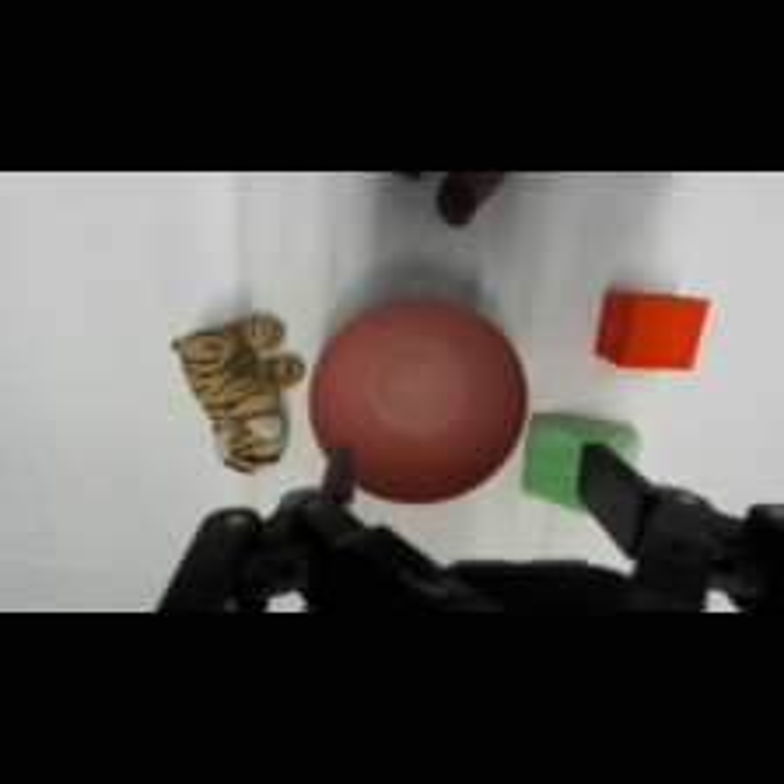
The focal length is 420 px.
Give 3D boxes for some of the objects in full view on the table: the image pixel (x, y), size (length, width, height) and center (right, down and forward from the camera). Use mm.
red cube: [635, 330], [63, 57, 52], [211, -53, 356] mm
tiger plush toy: [239, 390], [125, 79, 76], [-120, 3, 367] mm
pink bowl: [428, 400], [170, 169, 56], [23, 5, 375] mm

